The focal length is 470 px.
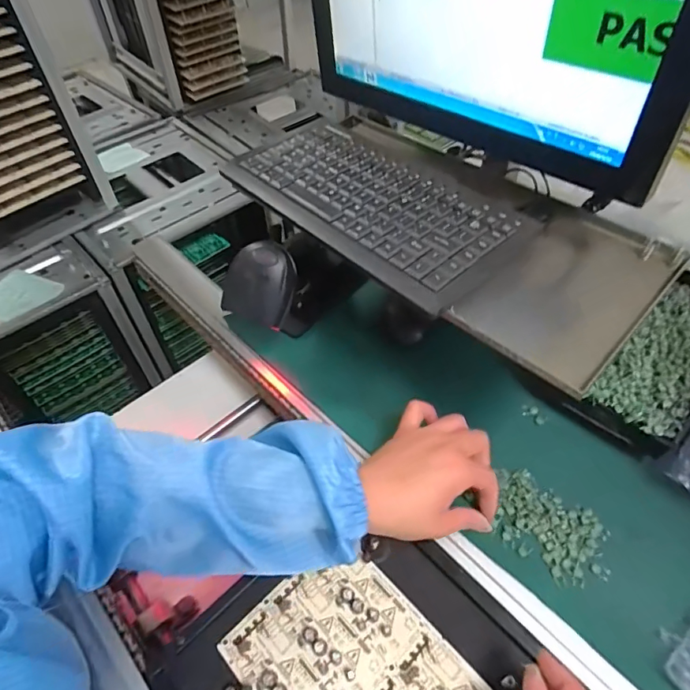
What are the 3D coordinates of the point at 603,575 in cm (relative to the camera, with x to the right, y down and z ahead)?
(22.3, 19.9, 41.0)

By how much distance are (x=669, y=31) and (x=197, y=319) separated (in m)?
0.536

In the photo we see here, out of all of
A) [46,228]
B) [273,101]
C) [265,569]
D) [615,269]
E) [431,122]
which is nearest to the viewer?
[265,569]

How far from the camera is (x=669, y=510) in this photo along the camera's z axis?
43.3 cm

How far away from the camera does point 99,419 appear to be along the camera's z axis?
348mm

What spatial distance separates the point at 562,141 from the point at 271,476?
13.69 inches

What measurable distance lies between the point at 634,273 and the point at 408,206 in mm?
206

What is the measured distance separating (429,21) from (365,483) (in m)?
0.389

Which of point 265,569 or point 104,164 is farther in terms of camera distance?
point 104,164

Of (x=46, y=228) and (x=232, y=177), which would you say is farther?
(x=46, y=228)

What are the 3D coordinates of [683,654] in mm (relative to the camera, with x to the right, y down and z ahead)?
(261, 239, 367)

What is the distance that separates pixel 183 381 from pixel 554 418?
0.493 meters

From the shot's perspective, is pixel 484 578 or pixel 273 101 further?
pixel 273 101

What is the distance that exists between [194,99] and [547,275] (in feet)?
2.993

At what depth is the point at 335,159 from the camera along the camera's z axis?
507mm

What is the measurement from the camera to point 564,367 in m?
0.345

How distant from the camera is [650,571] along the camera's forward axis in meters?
0.410

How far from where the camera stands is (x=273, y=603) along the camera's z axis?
0.403 metres

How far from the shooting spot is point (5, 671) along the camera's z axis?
238 millimetres

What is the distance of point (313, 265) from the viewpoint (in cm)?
59.8

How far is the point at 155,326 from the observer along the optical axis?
0.862m

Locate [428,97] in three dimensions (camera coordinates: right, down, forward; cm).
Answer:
(7.7, -22.9, 44.0)

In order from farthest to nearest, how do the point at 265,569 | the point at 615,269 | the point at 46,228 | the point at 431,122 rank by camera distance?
1. the point at 46,228
2. the point at 431,122
3. the point at 615,269
4. the point at 265,569
